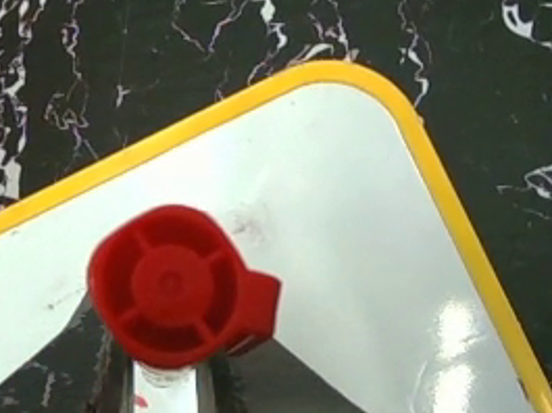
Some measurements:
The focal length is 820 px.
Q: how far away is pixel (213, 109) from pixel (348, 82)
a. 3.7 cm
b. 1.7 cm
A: a
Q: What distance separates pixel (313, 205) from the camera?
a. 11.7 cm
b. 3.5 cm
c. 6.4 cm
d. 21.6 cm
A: d
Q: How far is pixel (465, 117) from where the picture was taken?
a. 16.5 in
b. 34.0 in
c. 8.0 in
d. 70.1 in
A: a
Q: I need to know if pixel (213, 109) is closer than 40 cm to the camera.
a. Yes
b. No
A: a
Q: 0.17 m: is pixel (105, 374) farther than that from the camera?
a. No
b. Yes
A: a
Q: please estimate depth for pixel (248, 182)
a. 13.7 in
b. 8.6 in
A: b
